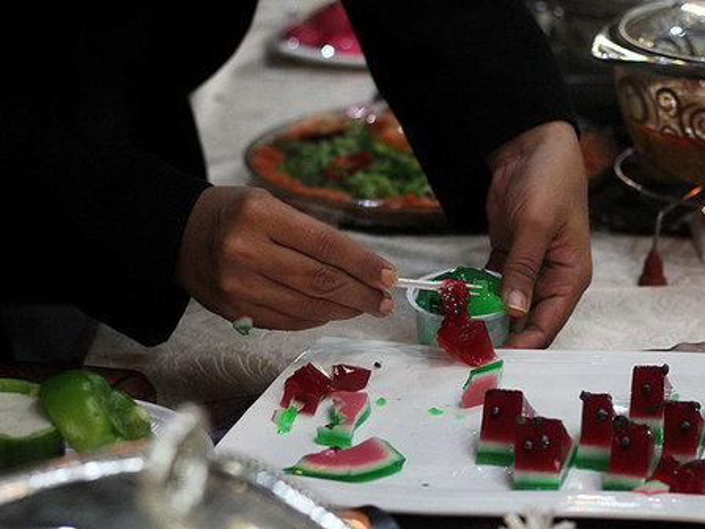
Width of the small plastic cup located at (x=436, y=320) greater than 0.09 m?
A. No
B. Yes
A.
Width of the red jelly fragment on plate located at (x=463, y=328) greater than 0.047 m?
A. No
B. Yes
A.
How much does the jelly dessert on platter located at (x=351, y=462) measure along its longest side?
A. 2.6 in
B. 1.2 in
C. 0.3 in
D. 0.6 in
A.
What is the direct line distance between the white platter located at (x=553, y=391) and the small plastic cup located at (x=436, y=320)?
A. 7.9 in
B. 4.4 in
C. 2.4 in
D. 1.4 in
B.
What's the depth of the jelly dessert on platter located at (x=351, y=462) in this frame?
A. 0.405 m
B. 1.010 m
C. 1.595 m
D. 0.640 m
B.
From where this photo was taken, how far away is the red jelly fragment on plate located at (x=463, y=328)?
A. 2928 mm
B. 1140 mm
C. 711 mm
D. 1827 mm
B.
